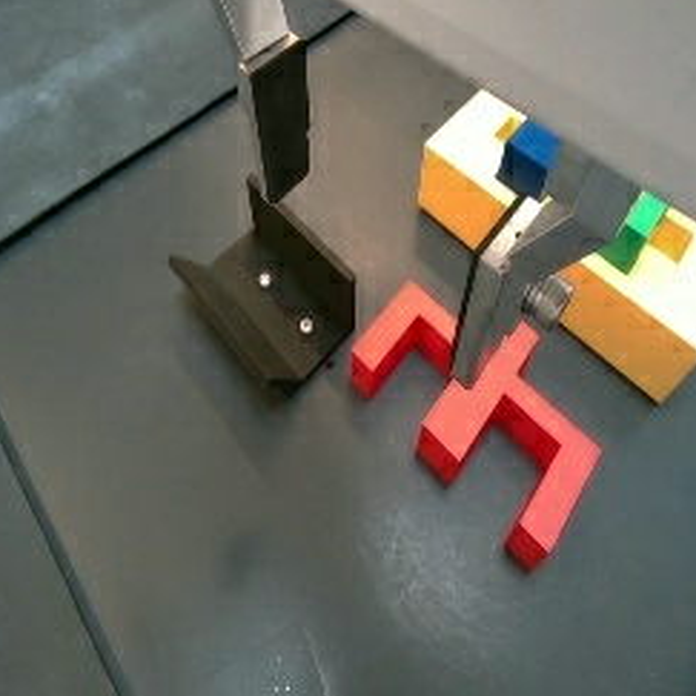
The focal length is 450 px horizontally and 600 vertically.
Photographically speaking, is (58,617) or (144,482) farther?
(144,482)

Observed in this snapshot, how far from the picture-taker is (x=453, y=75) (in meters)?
0.51

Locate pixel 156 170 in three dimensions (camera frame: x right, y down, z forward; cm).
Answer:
(-19.1, -13.2, 44.0)

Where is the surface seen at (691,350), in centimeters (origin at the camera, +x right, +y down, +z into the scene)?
(22.4, 0.1, 29.1)

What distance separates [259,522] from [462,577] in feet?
0.43

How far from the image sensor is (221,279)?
1.221 feet

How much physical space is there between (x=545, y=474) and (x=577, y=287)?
112 mm

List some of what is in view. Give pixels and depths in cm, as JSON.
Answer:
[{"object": "board", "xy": [674, 325], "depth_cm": 29.5}, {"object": "fixture", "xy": [276, 307], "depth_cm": 36.0}]

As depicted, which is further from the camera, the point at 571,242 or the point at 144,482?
the point at 144,482

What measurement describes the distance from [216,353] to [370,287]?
0.13 metres

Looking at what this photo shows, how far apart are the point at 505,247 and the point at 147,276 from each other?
0.34 m

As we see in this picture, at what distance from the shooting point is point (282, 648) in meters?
0.26

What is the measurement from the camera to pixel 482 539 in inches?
11.33

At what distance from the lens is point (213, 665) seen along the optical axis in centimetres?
25.6

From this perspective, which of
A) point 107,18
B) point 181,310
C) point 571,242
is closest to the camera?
point 571,242

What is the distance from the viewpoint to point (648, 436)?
320 millimetres

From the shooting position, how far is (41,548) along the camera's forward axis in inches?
10.88

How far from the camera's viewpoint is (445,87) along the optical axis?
19.80 inches
